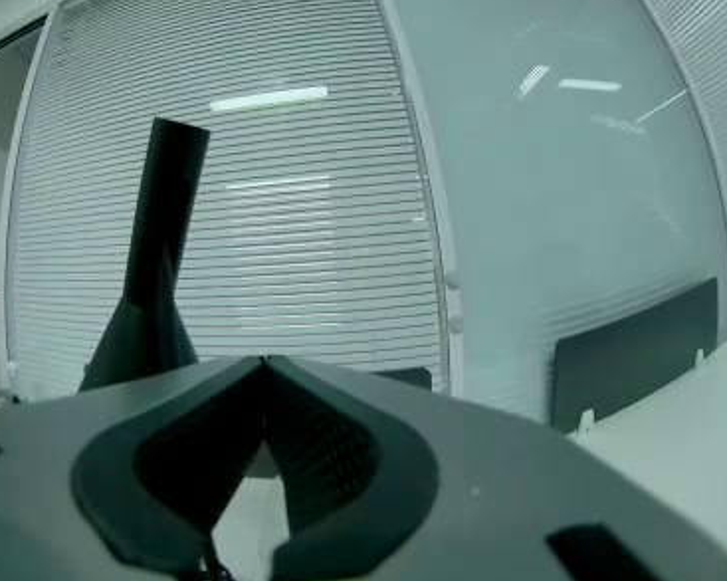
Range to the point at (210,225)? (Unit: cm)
58.5

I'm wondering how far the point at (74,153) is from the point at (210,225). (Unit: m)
0.501

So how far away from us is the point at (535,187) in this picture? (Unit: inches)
26.7

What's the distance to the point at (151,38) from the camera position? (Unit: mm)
511

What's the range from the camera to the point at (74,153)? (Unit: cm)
50.8

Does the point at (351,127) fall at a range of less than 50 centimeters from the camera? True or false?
False.

